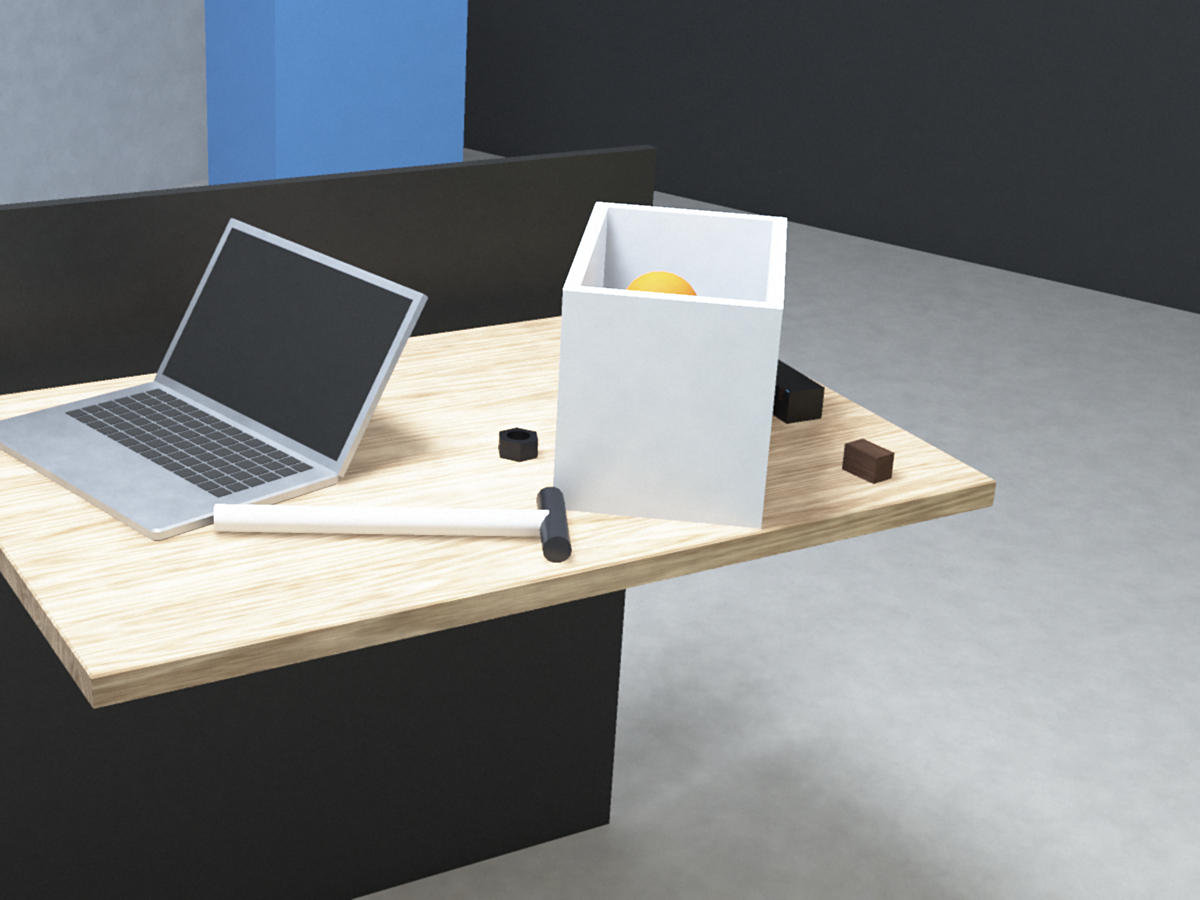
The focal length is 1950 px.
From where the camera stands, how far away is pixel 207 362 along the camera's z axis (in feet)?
6.672

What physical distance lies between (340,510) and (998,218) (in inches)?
157.22

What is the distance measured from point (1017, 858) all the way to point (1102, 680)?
0.599 meters

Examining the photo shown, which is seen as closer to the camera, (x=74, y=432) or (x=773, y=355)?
(x=773, y=355)

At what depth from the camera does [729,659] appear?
3320mm

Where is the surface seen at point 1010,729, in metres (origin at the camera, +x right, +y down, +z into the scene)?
(0.665, 0.453, 3.158)

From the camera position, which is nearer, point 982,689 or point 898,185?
point 982,689

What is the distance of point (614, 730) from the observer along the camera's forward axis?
109.48 inches

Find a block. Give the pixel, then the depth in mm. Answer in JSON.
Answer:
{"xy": [868, 461], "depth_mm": 1958}

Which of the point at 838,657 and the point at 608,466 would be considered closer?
the point at 608,466

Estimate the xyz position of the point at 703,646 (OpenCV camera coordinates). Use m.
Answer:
(0.178, 0.338, 3.357)

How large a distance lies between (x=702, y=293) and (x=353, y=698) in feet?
2.597

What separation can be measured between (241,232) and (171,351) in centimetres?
14.7

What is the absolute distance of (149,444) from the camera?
6.282 ft

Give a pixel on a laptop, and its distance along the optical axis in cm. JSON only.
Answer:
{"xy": [234, 392], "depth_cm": 199.6}

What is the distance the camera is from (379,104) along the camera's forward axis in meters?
4.257

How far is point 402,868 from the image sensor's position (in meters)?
2.668

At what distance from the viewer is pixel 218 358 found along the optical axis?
6.646 feet

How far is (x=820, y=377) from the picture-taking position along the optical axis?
4614mm
